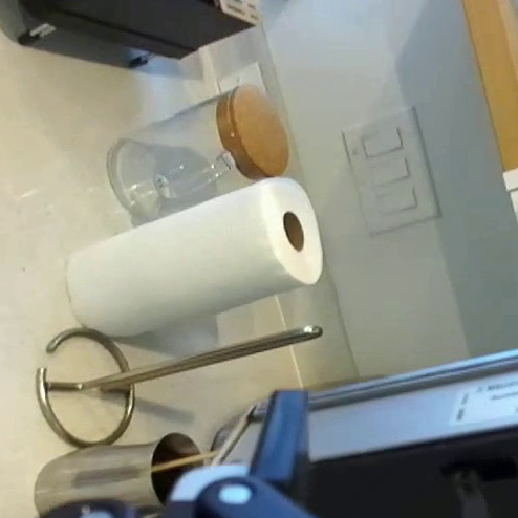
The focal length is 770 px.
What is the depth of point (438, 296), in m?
1.23
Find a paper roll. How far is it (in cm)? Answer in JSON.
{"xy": [229, 252], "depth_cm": 80.1}
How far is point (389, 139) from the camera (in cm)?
120.0
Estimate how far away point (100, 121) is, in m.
0.99
